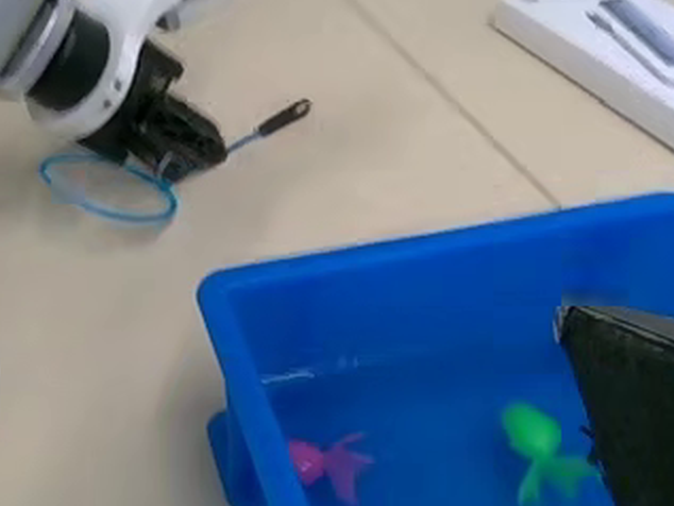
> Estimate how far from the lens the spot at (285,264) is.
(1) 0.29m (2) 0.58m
(1)
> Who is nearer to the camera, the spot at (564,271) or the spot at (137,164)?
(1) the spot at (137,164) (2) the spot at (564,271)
(2)
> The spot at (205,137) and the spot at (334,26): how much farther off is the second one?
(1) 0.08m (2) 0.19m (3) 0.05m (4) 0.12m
(2)
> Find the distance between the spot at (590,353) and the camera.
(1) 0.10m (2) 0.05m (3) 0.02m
(1)
